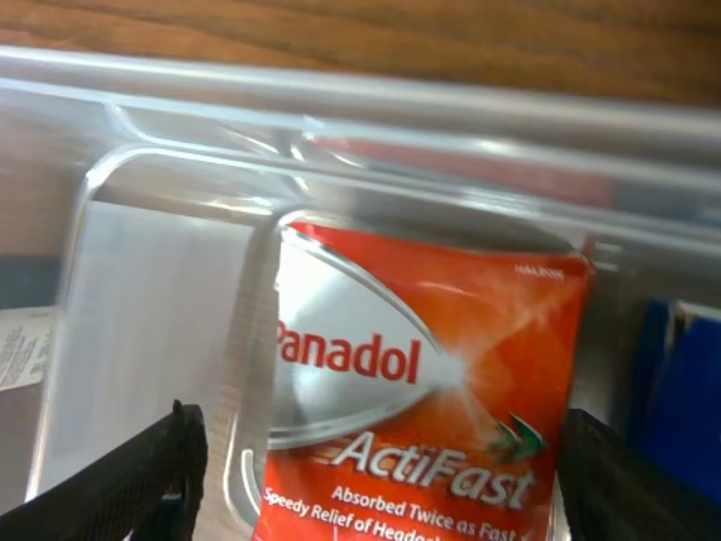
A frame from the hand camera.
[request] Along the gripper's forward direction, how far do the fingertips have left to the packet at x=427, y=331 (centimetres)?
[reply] around 1.2 cm
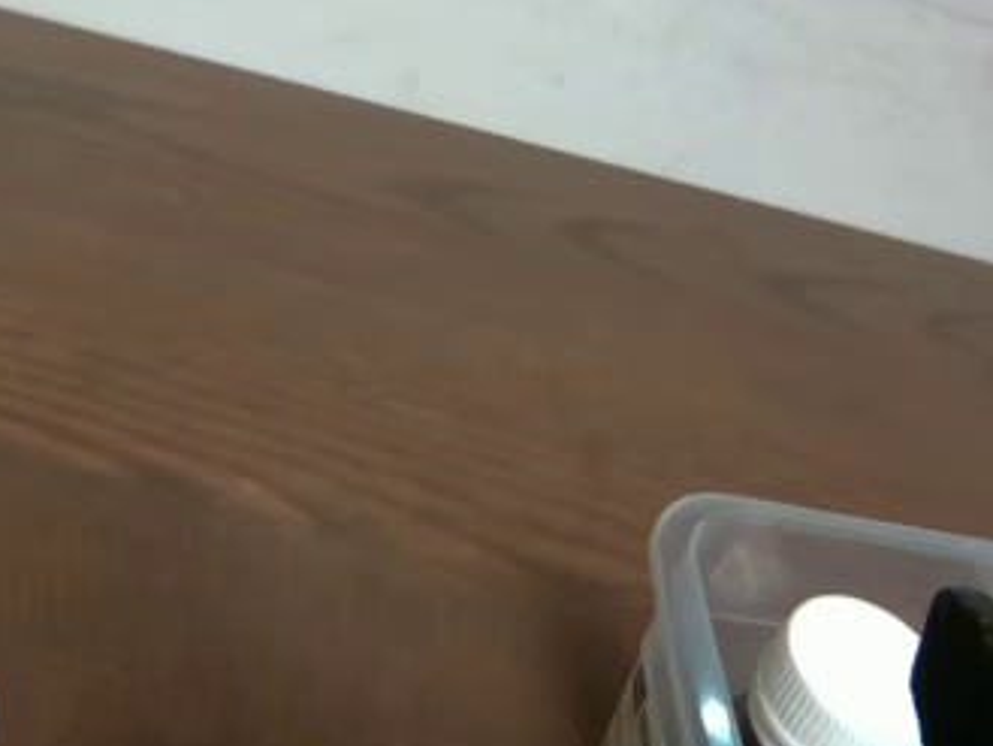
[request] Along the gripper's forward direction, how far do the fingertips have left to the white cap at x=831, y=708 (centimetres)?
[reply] around 4.4 cm
